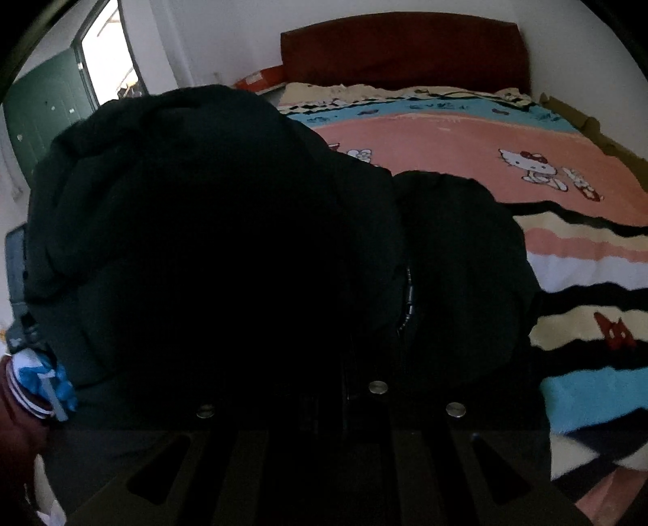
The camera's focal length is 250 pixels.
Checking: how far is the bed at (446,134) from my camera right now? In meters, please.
~0.535 meters.
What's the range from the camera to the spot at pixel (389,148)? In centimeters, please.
~51.2 centimeters.
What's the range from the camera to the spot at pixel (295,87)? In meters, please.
~1.168 meters.
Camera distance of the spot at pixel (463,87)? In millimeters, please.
~903 millimeters.
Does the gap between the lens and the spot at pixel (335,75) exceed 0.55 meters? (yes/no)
Yes.
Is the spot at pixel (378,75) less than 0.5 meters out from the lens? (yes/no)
No.
